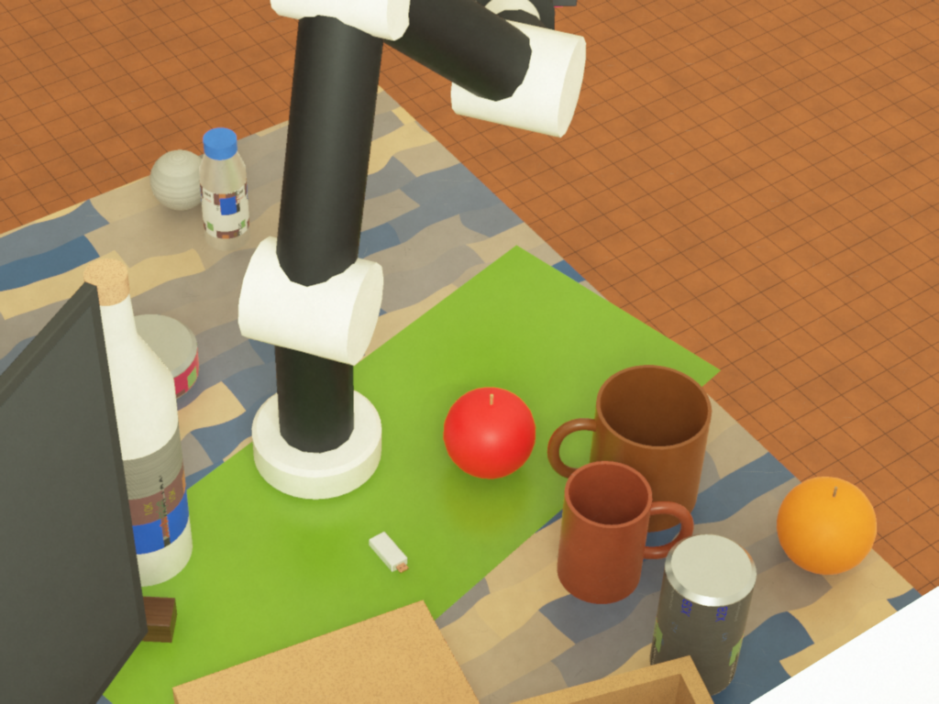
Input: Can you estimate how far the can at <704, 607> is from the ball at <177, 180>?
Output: 69 cm
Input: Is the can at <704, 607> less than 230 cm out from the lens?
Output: yes
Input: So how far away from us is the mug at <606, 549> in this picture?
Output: 145 cm
